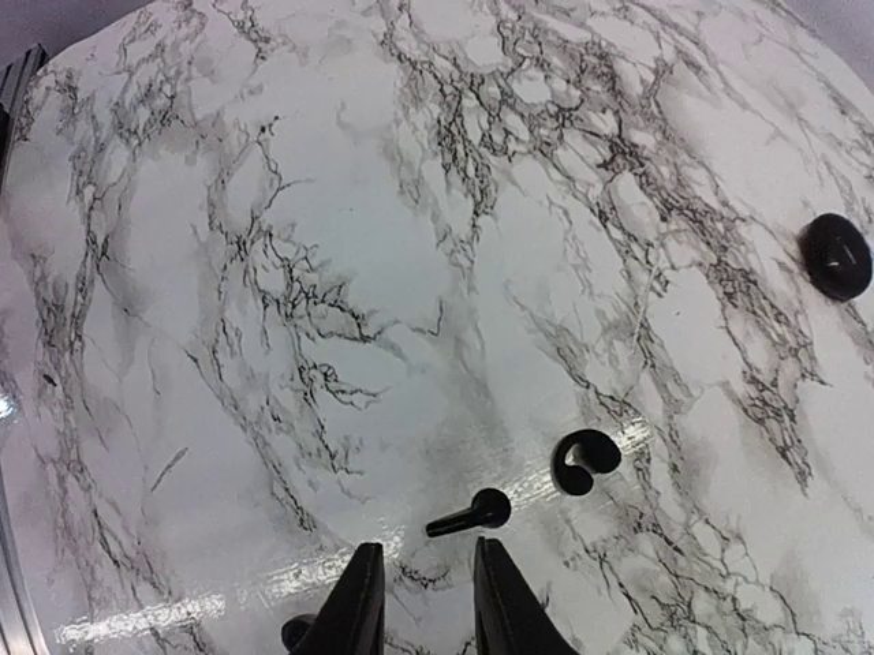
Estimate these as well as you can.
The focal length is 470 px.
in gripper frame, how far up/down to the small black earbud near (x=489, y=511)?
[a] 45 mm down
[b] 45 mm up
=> a
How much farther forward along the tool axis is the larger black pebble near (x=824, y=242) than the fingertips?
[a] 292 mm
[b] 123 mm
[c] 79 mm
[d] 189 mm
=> b
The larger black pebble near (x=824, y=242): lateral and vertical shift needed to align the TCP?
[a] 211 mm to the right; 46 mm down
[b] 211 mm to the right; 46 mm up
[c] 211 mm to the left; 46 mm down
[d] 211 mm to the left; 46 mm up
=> b
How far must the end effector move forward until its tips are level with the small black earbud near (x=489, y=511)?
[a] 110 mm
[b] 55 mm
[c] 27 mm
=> b
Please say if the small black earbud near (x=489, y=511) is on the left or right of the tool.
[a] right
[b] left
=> a
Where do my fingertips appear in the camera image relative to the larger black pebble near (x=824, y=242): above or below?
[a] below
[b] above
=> a
